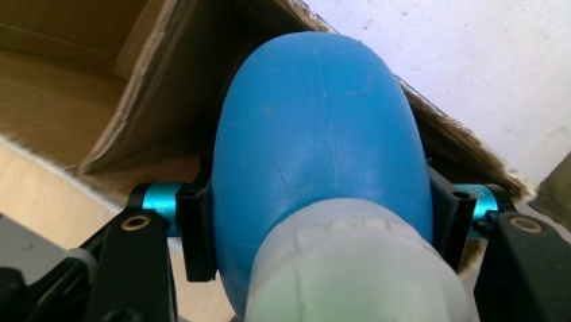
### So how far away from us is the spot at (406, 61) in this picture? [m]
About 0.253 m

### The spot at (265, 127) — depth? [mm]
About 80 mm

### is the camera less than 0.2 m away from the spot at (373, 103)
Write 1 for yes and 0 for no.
1

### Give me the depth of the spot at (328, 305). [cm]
About 4.7 cm

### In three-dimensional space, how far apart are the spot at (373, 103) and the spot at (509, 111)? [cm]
About 25.1 cm

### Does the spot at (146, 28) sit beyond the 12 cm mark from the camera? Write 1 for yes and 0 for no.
1

